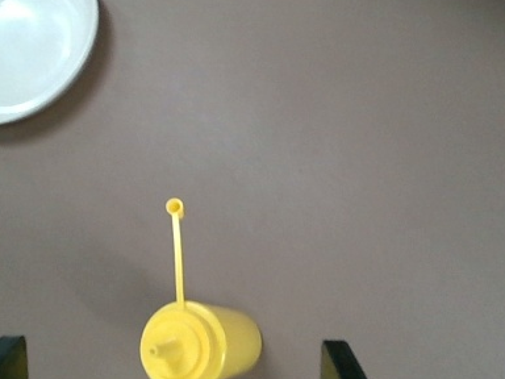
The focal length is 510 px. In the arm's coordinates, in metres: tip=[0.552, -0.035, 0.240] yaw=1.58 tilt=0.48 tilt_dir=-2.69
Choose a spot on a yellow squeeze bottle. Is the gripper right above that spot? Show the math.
Yellow squeeze bottle: pixel (196, 345)
Spot straight below the gripper: (266, 339)
Offset right in the image ≈ -0.018 m
Offset up in the image ≈ 0.000 m
Image right, in the arm's axes = (cos(yaw), sin(yaw)) = (cos(1.58), sin(1.58)) = (-0.009, 1.000)
Image up, in the arm's axes = (-sin(yaw), cos(yaw)) = (-1.000, -0.009)
Move = offset right · image right + offset up · image up = -0.018 · (-0.009, 1.000) + 0.000 · (-1.000, -0.009) = (0.000, -0.018) m
Target = tip + move = (0.552, -0.035) + (0.000, -0.018) = (0.552, -0.053) m
Length of the move = √(0.000² + (-0.018)²) = 0.018 m
Lined up (within 0.02 m)? 0.018 < 0.02, so yes
